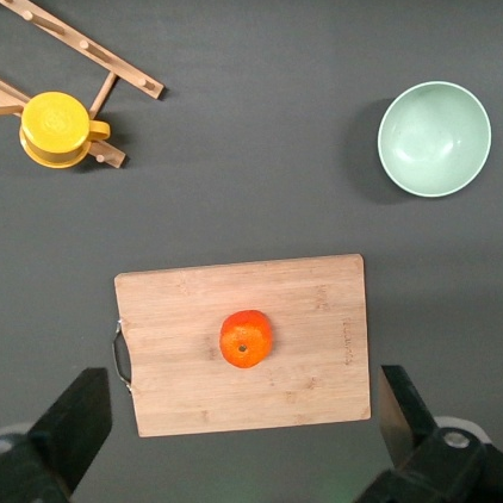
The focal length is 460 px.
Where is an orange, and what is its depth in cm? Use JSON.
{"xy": [246, 339], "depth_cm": 56.6}
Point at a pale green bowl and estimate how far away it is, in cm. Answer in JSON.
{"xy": [434, 134], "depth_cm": 58.1}
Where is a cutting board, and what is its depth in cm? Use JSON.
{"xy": [312, 380], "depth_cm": 64.0}
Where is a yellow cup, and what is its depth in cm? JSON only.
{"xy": [59, 132], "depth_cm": 48.4}
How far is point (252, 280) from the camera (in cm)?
61.4
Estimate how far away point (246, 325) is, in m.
0.572
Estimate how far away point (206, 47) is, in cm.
57.4
